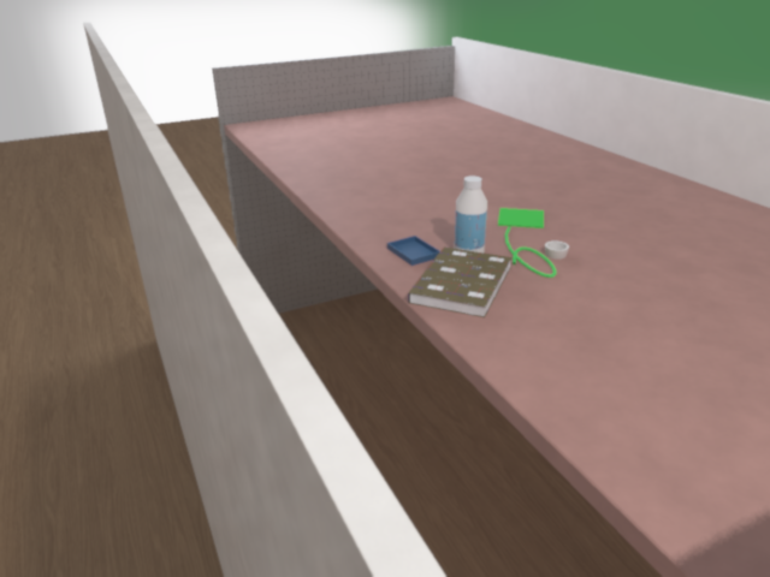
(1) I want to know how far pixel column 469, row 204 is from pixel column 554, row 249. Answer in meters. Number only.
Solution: 0.172
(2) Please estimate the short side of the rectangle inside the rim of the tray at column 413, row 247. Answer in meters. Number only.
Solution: 0.059
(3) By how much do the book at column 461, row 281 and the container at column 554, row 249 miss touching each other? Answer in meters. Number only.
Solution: 0.080
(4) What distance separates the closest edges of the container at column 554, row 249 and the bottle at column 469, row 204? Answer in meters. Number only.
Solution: 0.107
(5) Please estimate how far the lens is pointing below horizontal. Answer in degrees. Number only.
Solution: 29
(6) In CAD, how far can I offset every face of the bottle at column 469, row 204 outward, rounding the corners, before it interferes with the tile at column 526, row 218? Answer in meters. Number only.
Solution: 0.107
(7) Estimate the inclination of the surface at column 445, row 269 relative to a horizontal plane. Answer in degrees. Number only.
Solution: 0
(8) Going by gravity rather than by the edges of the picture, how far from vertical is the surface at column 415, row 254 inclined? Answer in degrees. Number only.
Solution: 83
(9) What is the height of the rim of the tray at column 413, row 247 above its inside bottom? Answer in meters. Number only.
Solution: 0.011
